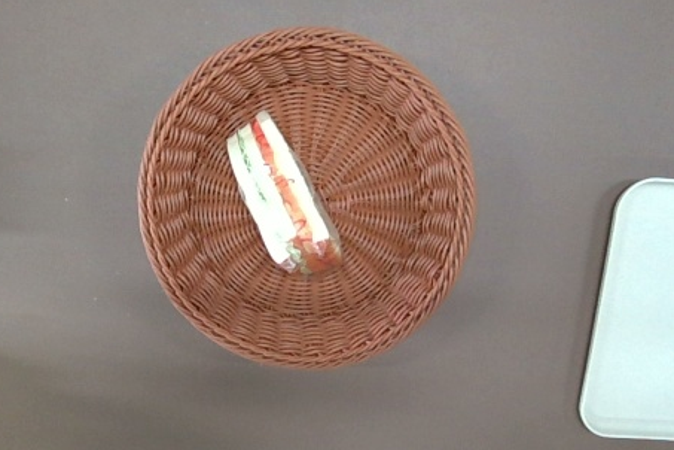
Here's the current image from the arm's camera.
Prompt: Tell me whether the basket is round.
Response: Yes, the basket is round.

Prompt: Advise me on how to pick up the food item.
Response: Grip it gently across its narrow sides so the soft filling isn't squashed.

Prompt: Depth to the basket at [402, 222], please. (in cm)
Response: I'd say 54.3 centimetres.

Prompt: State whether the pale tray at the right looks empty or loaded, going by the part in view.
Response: The visible part of the tray is empty.

